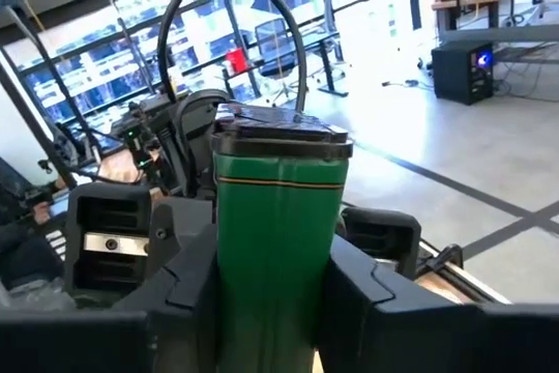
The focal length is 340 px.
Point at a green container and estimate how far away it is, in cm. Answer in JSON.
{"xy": [283, 153], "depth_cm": 7.0}
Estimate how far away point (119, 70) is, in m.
4.01
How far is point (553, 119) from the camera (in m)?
2.39
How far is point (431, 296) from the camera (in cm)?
6.2
